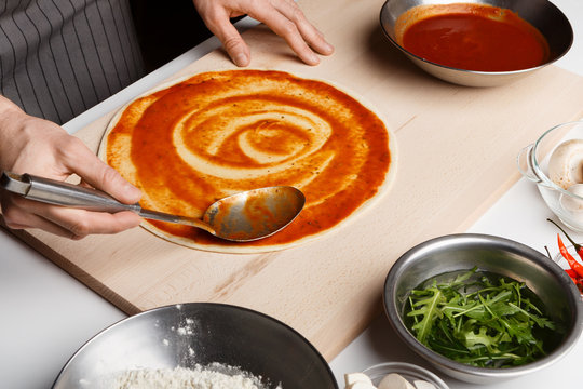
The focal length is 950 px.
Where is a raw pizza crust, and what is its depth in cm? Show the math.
Position in the image: (234, 173)
Edge pixels: (98, 156), (392, 182)
Size in the image = sqrt((392 - 98)**2 + (182 - 156)**2) = 295 px
Actual size ~ 30.5 cm
Depth = focal length * actual size / size in the image = 950 * 30.5 / 295 = 98.2 cm
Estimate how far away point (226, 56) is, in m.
1.155
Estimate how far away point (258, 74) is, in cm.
111.8
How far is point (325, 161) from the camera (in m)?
1.001
